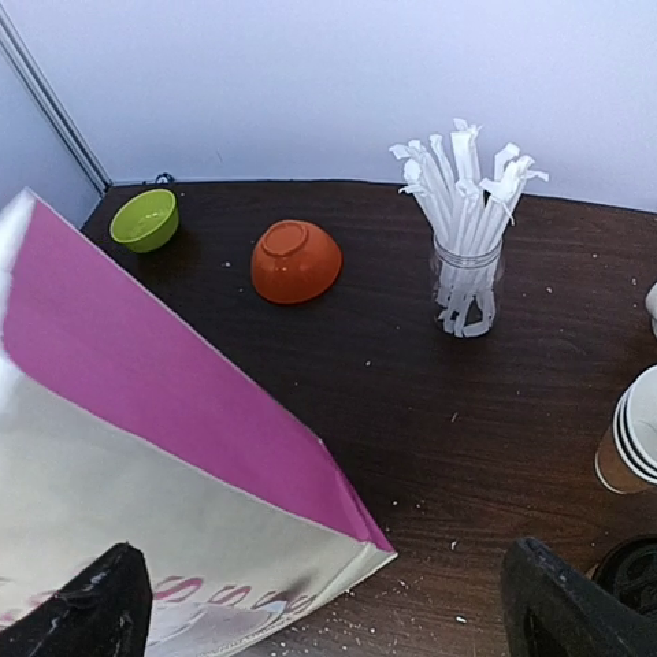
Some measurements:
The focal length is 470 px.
[request] Of the left or right border of the picture, which does the green bowl @ (141, 215) sit away from? Format: JSON
[reply] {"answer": "right"}
[request] The black lid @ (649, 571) sits toward which compass direction, west or east, if this photo was taken with the camera level and looking south? Format: JSON
[reply] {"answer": "west"}
[request] Turning the picture 90 degrees anticlockwise into portrait, which half would hold the black lid, the top or bottom? Format: JSON
[reply] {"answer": "top"}
